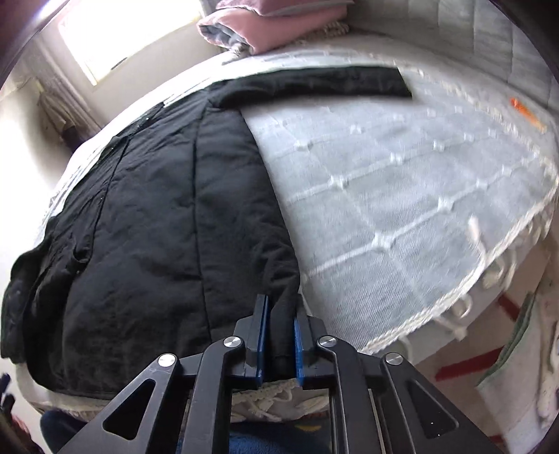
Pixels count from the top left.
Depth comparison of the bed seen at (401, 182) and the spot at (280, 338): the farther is the bed seen at (401, 182).
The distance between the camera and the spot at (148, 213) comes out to 0.212 metres.
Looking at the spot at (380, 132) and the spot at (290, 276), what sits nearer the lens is the spot at (290, 276).
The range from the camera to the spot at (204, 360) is 0.065 metres.
